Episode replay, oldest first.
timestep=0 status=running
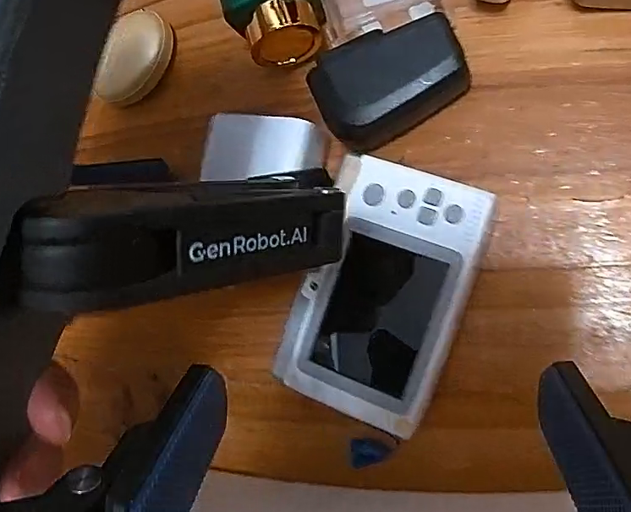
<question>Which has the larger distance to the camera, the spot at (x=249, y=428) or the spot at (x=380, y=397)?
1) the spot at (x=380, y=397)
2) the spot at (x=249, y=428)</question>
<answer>2</answer>
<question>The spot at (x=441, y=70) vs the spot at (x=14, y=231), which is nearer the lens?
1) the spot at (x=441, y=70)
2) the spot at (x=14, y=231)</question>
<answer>2</answer>
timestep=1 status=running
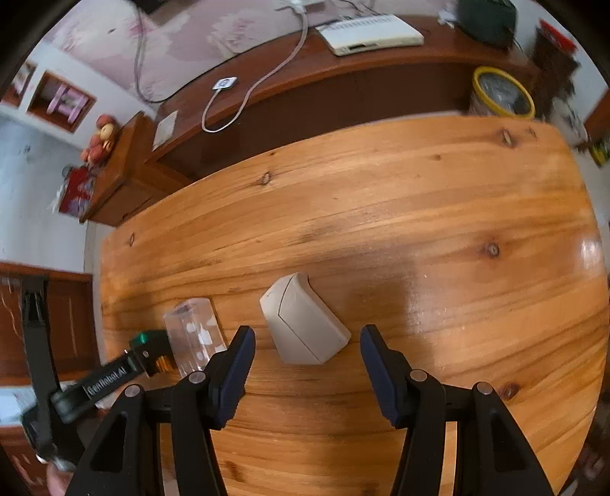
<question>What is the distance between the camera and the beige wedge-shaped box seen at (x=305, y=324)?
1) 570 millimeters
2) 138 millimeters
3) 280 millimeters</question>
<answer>2</answer>
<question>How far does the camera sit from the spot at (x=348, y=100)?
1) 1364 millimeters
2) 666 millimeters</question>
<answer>2</answer>
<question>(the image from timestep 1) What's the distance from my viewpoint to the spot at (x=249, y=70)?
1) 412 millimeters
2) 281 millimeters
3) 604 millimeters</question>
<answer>3</answer>
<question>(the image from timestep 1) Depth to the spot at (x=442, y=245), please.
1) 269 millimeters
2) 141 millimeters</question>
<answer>2</answer>
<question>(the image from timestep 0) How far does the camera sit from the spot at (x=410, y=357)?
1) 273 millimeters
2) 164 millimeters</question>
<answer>2</answer>
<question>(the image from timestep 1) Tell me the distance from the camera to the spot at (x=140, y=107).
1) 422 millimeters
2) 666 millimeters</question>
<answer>2</answer>
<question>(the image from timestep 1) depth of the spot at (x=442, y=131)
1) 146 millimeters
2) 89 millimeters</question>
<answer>1</answer>
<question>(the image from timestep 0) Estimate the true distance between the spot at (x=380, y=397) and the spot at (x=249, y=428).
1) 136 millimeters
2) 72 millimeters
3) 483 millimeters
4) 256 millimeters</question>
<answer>2</answer>
